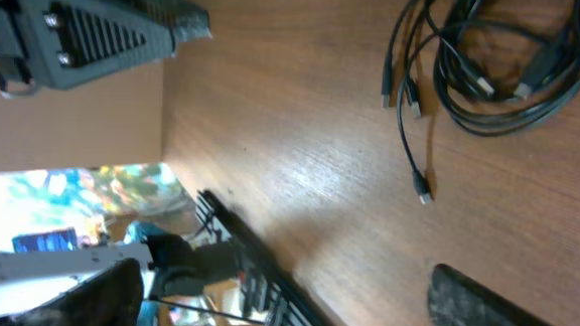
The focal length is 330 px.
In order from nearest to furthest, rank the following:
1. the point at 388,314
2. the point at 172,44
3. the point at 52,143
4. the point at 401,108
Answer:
the point at 172,44 < the point at 401,108 < the point at 388,314 < the point at 52,143

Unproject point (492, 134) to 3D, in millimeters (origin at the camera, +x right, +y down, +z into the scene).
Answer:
(144, -20, 231)

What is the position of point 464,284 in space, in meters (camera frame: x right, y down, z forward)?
(0.042, 0.029, 0.078)

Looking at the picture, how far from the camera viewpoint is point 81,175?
2426mm

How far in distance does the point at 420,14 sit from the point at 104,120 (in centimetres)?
84.4

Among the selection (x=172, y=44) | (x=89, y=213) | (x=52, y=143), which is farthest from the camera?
(x=89, y=213)

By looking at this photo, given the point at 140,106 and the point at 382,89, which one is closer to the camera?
the point at 382,89

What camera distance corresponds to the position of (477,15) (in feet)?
0.773

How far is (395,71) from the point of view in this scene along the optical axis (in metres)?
0.298

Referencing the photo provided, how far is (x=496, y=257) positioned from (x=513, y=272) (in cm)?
1.3

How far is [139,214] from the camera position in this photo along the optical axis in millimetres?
2663

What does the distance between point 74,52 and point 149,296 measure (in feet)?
1.152

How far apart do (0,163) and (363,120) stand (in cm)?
88.5

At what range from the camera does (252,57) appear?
1.656 feet

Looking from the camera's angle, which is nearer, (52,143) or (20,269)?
(20,269)

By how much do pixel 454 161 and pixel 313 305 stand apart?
265mm

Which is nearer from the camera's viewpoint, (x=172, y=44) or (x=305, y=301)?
(x=172, y=44)

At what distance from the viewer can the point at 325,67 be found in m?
0.371

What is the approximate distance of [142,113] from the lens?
91.0cm

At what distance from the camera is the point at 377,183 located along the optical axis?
12.73 inches

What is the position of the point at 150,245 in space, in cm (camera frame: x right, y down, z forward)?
(-19.6, 11.5, 46.0)

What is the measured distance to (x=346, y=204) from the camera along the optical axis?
36.0cm

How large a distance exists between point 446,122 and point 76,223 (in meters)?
2.796
